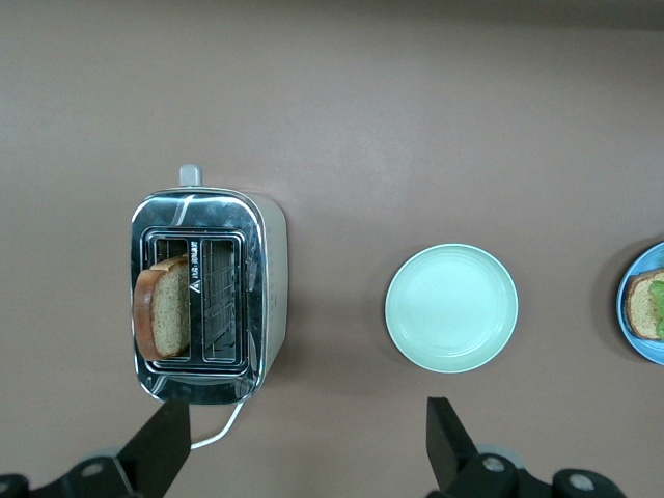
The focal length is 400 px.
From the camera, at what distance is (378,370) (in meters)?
0.637

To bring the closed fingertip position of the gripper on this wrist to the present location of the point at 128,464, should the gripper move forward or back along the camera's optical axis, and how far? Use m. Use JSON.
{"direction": "back", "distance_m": 0.052}

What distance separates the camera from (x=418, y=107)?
593 millimetres

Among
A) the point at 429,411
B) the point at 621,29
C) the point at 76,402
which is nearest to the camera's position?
the point at 429,411

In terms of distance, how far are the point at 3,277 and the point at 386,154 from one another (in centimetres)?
63.8

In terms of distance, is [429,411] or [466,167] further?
[466,167]

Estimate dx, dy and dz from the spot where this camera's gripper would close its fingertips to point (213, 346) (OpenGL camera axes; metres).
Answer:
(-0.131, -0.045, -0.301)

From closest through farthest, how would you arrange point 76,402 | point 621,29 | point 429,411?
point 429,411 < point 621,29 < point 76,402

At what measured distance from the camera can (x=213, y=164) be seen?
611mm

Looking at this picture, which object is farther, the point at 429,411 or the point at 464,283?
the point at 464,283

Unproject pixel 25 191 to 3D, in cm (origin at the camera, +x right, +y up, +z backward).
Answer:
(-48.5, 9.7, -62.4)

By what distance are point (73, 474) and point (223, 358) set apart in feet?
1.206

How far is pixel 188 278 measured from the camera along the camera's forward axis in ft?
1.537

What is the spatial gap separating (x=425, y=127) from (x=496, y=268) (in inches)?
9.26

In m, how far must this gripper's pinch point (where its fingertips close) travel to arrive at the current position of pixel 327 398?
0.510

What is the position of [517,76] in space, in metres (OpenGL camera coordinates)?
(0.266, 0.260, -0.584)

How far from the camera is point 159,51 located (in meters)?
0.595

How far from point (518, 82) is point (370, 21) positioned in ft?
0.766

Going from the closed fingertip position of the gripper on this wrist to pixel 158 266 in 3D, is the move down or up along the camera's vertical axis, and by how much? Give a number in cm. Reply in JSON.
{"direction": "up", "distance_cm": 4.9}

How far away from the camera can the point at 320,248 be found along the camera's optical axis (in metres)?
0.620

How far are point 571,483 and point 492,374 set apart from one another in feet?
1.926

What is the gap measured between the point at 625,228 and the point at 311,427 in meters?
0.576

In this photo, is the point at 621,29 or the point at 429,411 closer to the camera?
the point at 429,411

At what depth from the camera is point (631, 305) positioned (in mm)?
595

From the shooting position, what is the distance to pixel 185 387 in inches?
18.04

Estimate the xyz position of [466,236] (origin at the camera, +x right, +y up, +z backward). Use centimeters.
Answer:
(19.9, 2.7, -61.1)

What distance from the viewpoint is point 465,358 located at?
0.619 meters
